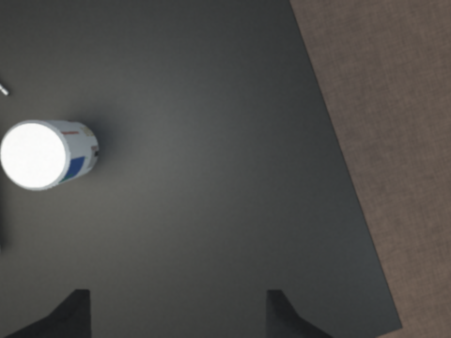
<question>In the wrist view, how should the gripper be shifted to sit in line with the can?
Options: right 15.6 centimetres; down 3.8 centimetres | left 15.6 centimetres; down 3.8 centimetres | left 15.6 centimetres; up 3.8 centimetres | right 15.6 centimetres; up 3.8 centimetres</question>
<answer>left 15.6 centimetres; up 3.8 centimetres</answer>
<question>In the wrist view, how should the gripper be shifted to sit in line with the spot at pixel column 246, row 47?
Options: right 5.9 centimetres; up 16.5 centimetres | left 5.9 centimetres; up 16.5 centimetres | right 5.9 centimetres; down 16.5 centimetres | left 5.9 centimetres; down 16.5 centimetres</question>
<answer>right 5.9 centimetres; up 16.5 centimetres</answer>
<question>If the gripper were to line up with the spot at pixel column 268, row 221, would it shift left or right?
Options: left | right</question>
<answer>right</answer>
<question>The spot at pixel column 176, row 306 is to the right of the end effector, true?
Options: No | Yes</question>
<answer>No</answer>
